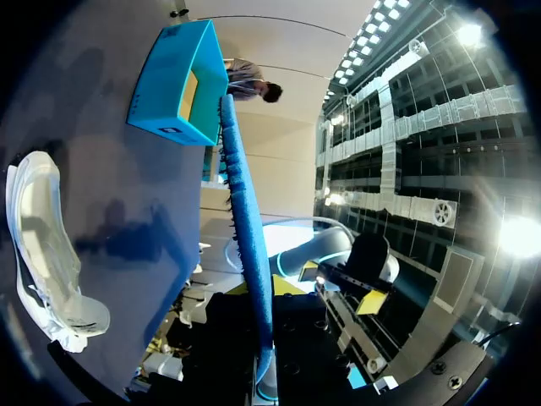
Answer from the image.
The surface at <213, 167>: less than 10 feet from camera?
Yes
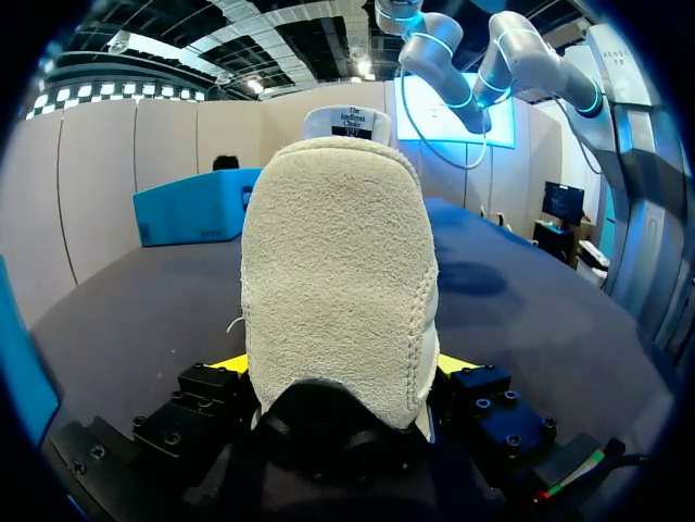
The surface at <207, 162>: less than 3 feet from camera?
No
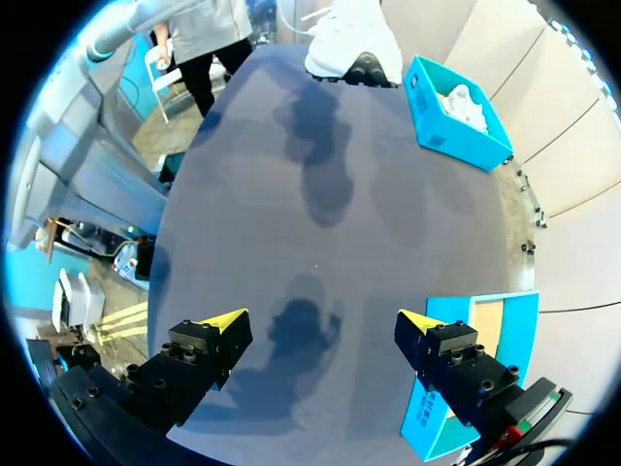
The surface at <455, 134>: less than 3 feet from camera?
Yes
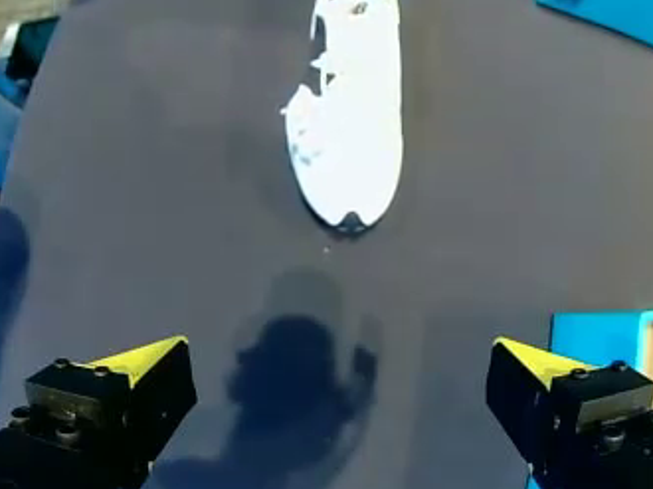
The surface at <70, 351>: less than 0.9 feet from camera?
No
